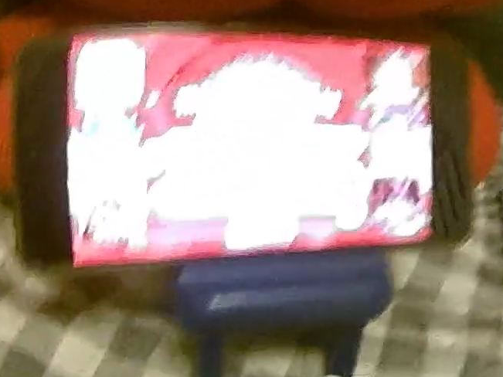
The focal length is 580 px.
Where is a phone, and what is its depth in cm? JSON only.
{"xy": [158, 142], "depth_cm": 17.6}
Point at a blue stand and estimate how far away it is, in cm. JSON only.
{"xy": [329, 296], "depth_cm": 18.8}
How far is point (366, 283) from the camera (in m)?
0.194
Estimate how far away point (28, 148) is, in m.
0.161
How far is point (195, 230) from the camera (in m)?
0.184
